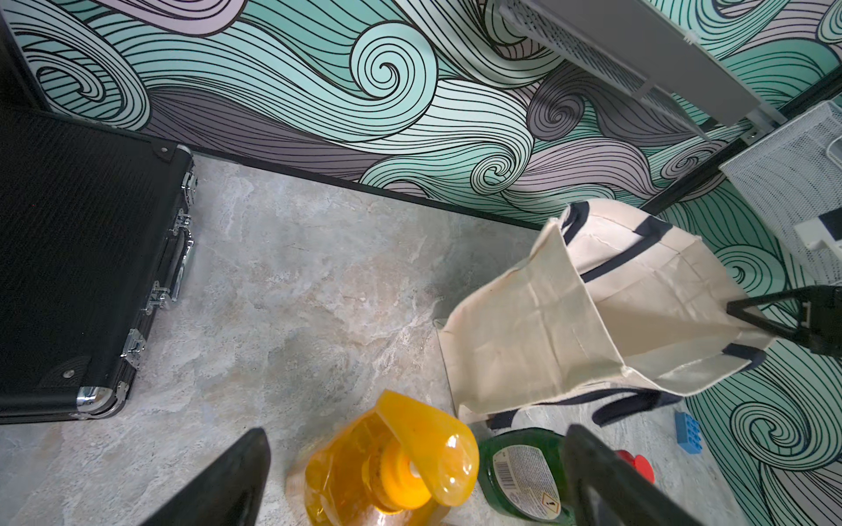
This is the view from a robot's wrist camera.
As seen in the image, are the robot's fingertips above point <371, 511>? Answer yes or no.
Yes.
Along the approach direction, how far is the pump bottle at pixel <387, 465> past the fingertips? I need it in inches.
1.2
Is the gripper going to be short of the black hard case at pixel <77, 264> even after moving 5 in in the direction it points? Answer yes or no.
Yes.
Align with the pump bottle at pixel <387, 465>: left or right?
left
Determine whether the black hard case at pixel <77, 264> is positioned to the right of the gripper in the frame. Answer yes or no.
No.
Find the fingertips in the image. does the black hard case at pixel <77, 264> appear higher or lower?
Higher.
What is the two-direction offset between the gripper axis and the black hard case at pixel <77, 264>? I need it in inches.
left 12.3, down 1.2
